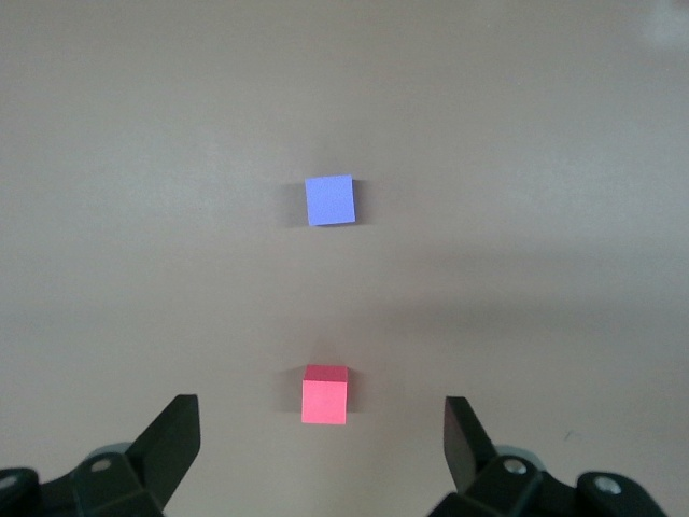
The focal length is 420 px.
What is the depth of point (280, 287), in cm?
60.9
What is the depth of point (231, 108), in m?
0.578
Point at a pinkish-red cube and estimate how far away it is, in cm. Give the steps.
Position in the image: (324, 393)
Opposite edges: (325, 365), (325, 423)
Size in pixels = 423 - 365 = 58 px
Actual size ≈ 8.0 cm
Distance = focal length × actual size / size in pixels = 420 × 8.0 / 58 = 57.9 cm
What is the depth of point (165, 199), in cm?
59.2
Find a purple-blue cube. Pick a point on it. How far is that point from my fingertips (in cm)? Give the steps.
Where the fingertips would meet: at (321, 420), depth ≈ 16.4 cm
Purple-blue cube: at (329, 200), depth ≈ 53.7 cm
Ahead = object depth - fingertip depth = 53.7 - 16.4 = 37.3 cm
Right of the fingertips ≈ -1.3 cm
Down from the fingertips ≈ -14.2 cm
Total distance = √(ahead² + right² + down²) = √(37.3² + (-1.3)² + (-14.2)²) = 39.9 cm
